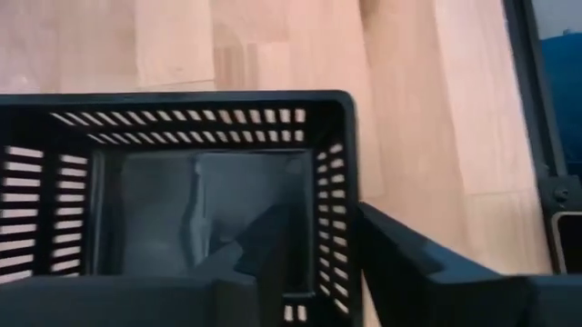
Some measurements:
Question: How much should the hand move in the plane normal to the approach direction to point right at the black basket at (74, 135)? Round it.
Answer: The gripper should go 12 cm left and 2 cm up.

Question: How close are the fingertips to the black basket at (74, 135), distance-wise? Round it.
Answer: Around 13 cm, I'd say.

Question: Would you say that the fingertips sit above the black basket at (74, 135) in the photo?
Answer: No.

